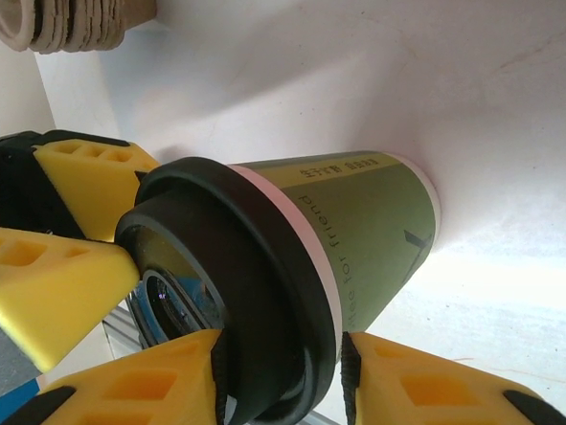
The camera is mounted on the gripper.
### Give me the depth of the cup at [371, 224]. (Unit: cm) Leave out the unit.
12.3

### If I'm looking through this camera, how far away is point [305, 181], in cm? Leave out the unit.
11.8

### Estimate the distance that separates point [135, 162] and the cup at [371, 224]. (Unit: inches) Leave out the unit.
4.2

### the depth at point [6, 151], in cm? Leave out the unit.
16.1

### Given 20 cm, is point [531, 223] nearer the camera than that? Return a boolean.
True

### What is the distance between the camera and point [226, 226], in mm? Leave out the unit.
95

